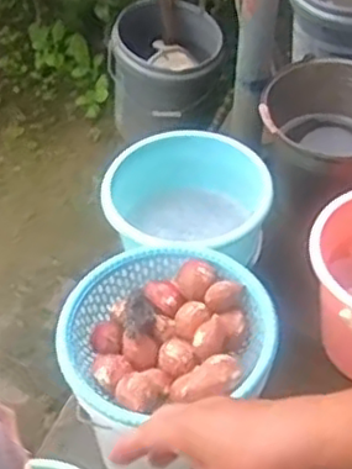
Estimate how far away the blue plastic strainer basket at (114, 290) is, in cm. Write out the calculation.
Edges: (54, 337), (278, 337)
Real size ≈ 35.2 cm
Size in the image = 278 - 54 = 224 px
Focal length ≈ 780 px
Distance from the camera = focal length × real size / size in the image = 780 × 35.2 / 224 = 122.6 cm
